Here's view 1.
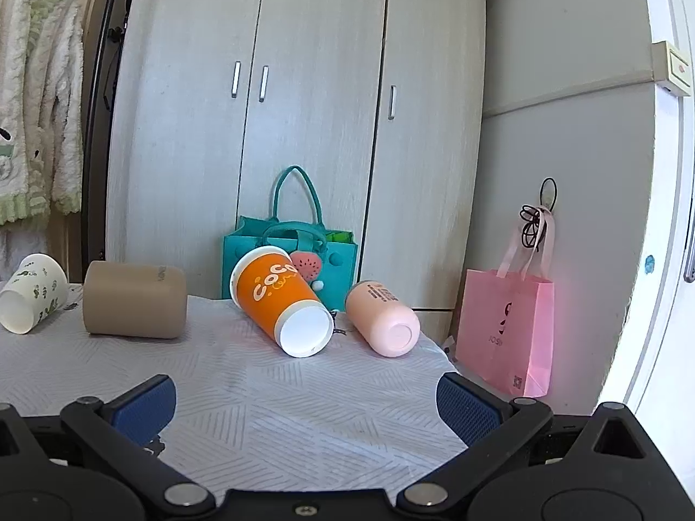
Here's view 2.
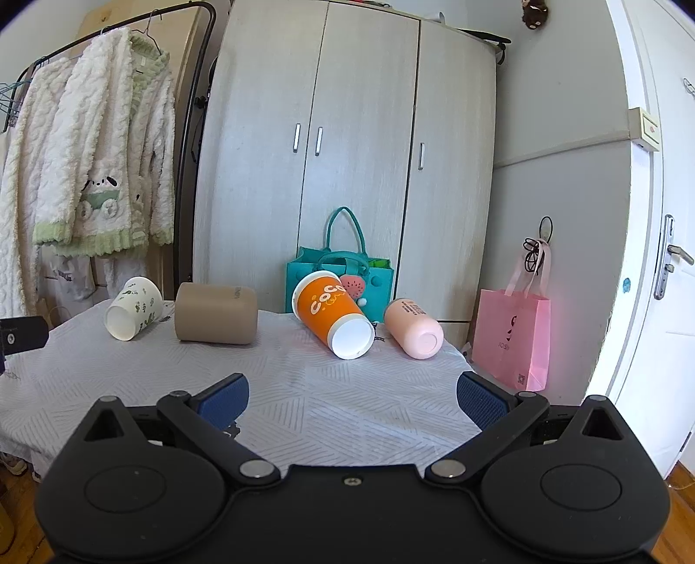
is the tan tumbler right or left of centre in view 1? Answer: left
